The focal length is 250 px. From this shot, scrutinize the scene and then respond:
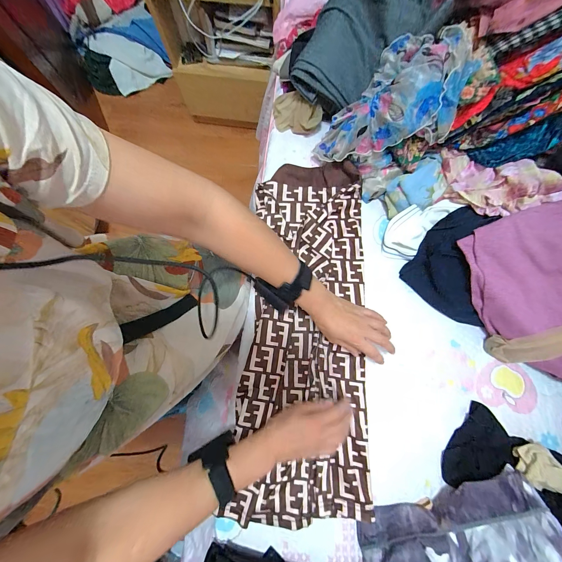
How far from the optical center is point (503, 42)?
1.318 ft

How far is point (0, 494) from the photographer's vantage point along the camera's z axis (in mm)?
180

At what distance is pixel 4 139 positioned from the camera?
0.16 metres

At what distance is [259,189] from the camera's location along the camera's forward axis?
1.780ft

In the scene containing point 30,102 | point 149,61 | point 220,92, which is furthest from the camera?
point 149,61

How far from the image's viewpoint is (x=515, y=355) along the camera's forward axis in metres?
0.45

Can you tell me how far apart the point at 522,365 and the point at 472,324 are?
0.11 meters

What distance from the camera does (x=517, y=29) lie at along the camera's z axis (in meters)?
0.39

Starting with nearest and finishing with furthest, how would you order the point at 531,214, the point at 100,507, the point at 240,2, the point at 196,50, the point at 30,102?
the point at 30,102, the point at 100,507, the point at 531,214, the point at 240,2, the point at 196,50

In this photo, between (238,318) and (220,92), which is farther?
(220,92)

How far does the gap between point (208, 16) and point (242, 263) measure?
1.00m

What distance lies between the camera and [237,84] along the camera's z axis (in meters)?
1.01

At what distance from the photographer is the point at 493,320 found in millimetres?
445

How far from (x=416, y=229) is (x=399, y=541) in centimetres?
51.5

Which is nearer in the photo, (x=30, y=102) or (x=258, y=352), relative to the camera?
(x=30, y=102)

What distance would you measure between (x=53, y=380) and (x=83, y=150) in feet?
0.65

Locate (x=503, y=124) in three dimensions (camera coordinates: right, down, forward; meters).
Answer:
(0.395, -0.277, 0.446)

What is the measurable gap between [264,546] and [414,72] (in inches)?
32.39

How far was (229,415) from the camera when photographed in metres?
0.48

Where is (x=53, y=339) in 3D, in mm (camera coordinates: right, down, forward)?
(-204, 53, 226)

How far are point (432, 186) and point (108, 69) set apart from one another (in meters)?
1.69

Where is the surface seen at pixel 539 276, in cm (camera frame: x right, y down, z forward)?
(42.8, -0.8, 41.7)

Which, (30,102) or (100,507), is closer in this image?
(30,102)
